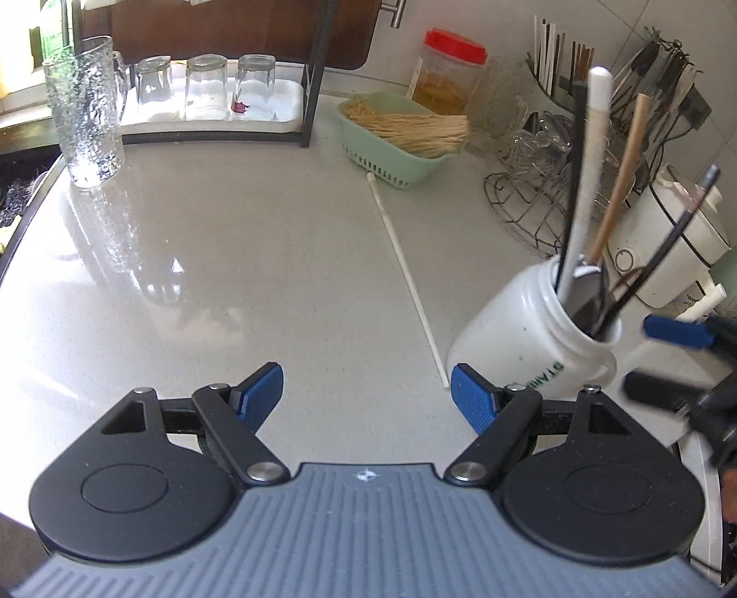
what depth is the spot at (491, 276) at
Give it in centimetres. 34.8cm
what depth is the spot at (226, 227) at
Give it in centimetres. 29.5cm
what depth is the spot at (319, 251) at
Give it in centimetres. 30.6cm
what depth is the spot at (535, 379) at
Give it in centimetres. 18.9cm
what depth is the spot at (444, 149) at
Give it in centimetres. 34.8cm
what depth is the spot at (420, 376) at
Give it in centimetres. 26.5cm
